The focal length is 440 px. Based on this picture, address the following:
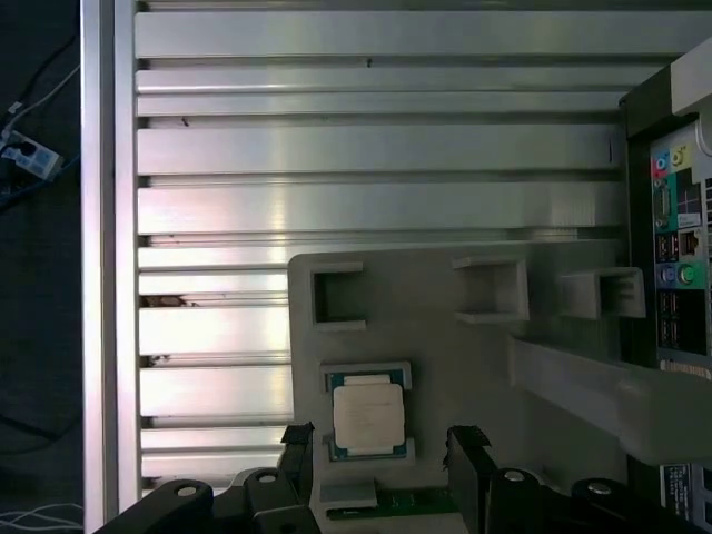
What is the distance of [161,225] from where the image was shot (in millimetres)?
290

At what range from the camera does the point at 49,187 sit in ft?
3.61

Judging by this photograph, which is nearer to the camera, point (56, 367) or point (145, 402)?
point (145, 402)

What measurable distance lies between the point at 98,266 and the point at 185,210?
0.220ft

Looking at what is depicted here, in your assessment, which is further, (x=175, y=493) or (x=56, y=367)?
(x=56, y=367)

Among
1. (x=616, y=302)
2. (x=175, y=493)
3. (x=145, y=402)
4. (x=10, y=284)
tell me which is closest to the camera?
(x=175, y=493)

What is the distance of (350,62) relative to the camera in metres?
0.30

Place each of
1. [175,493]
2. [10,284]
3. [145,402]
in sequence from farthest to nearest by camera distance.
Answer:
1. [10,284]
2. [145,402]
3. [175,493]

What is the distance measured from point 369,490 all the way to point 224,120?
10.08 inches

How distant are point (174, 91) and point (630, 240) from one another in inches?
12.44

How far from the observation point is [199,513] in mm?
94

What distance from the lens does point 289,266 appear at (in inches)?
11.29

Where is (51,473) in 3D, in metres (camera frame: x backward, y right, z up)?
(-1.094, -0.765, -0.505)

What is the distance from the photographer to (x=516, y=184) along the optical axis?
11.70 inches

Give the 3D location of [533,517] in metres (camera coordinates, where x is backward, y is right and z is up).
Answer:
(-0.093, 0.038, -0.052)

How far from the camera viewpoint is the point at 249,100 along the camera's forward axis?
294 mm

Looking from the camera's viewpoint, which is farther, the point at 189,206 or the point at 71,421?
the point at 71,421

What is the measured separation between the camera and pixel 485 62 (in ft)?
0.98

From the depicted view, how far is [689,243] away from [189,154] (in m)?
0.31

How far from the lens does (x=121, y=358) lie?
286 millimetres

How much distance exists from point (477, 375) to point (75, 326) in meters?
1.13

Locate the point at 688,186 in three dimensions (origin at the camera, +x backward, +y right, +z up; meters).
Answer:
(-0.251, 0.192, 0.050)

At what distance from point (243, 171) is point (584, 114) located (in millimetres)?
237
